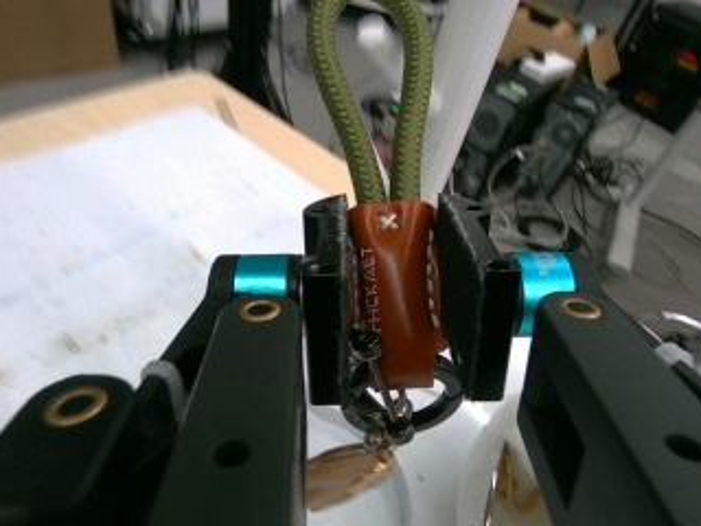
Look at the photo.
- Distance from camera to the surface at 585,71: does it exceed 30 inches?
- Yep.
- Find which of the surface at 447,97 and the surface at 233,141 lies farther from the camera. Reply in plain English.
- The surface at 233,141, I'd say.
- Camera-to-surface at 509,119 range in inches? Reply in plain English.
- I'd estimate 54.3 inches.
